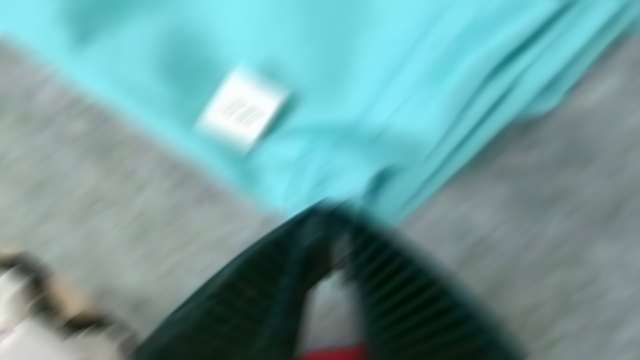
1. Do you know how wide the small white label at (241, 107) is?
19 mm
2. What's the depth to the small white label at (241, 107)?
152 mm
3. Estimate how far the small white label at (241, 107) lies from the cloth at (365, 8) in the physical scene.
48 mm
